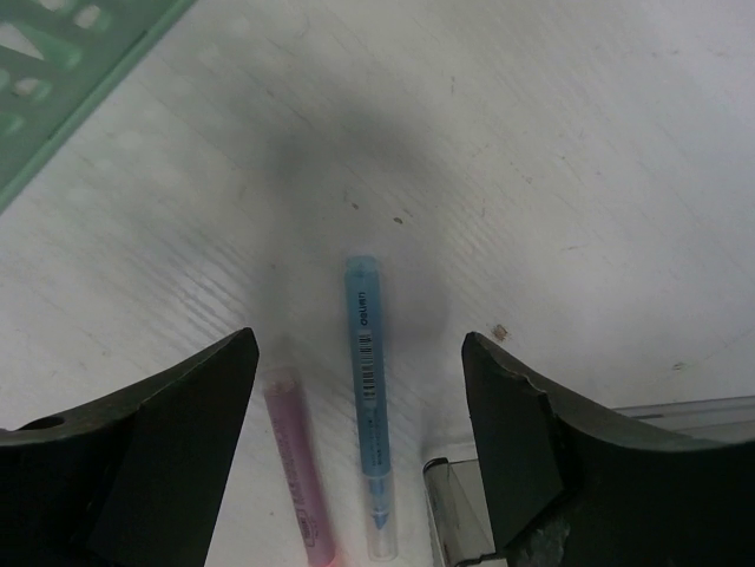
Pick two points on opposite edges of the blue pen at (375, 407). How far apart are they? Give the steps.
Physical size ~ 1.1 cm
Edges: (357, 409), (386, 407)
Apparent size = sqrt((386 - 357)**2 + (409 - 407)**2) = 29 px
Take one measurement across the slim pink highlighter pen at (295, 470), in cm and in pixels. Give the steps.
Physical size ~ 1.2 cm
Edges: (284, 473), (315, 465)
Apparent size = sqrt((315 - 284)**2 + (473 - 465)**2) = 32 px
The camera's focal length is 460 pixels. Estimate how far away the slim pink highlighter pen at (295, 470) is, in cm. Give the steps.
Distance from the camera = focal length * physical size / apparent size = 460 * 1.2 / 32 = 17.2 cm
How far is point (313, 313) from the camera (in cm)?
16.2
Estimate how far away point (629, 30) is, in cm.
14.4
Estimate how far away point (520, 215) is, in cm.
15.7
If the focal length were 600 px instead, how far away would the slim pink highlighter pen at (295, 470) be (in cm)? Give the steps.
Distance from the camera = focal length * physical size / apparent size = 600 * 1.2 / 32 = 22.5 cm
